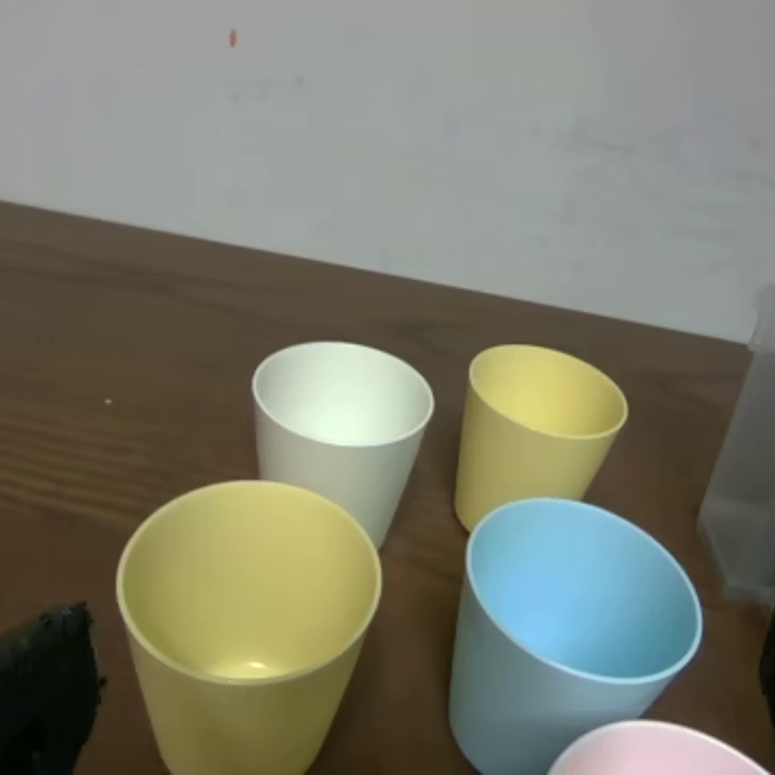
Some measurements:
Q: How much does the wrist need to advance for the fingertips to be even with the yellow cup near (x=547, y=405)? Answer in inches.
A: 9.7 in
Q: How far away from the fingertips is the blue cup near (x=580, y=614)? Answer in inches.
A: 7.7 in
Q: Could you tell me how far to the left or right the yellow cup near (x=547, y=405) is from the fingers? Answer in inches.
A: 2.7 in right
